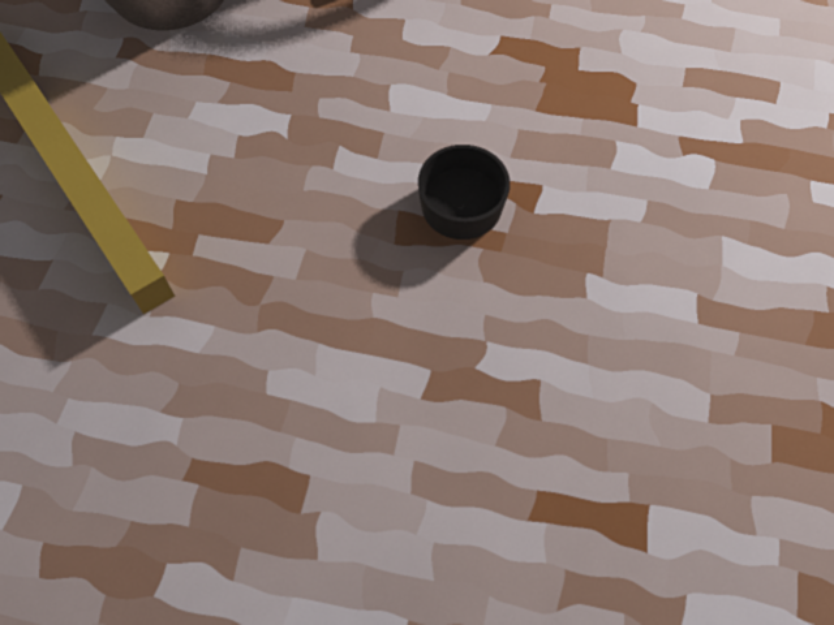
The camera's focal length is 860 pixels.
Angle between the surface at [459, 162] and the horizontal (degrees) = 83°
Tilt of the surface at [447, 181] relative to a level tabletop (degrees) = 0°
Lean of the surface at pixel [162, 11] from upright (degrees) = 17°
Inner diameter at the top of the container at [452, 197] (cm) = 3.4 centimetres
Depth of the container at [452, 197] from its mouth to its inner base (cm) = 1.3 centimetres
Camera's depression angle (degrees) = 64°
